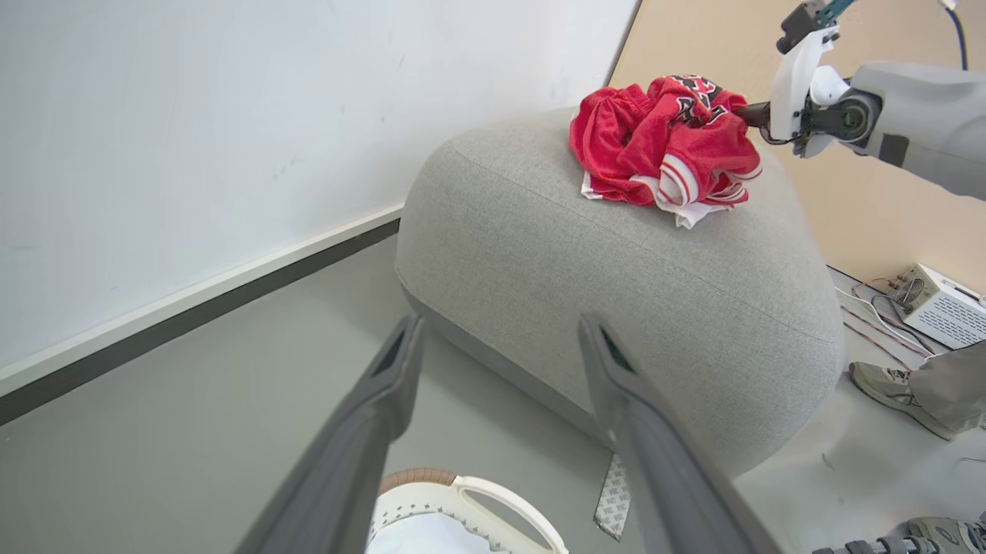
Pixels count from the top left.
If you crop this photo from the bottom edge upward, is the clothing located at (663, 145) the last of the two to be cut away, compared with the light-grey seat located at (615, 261)?
=> yes
If a scanner read this picture from top to bottom, which of the clothing located at (663, 145) or the light-grey seat located at (615, 261) would get scanned first?
=> the clothing
From which side should air be blown at the dark baseboard located at (193, 315) to move it toward the photo's middle, right or left?
=> left
Which side should I shove the clothing located at (663, 145) from, right or left, so it slides out of the frame across the more distant side edge?
=> right
